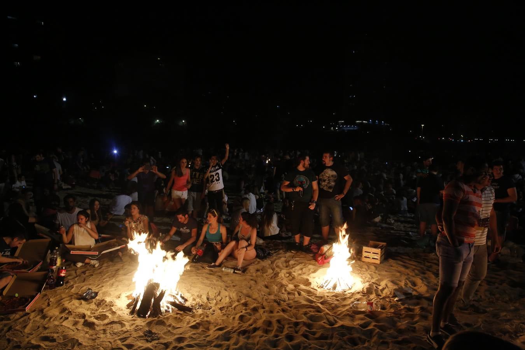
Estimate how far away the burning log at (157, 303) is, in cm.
478.1
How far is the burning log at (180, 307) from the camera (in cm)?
490.2
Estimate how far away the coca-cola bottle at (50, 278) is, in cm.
556.2
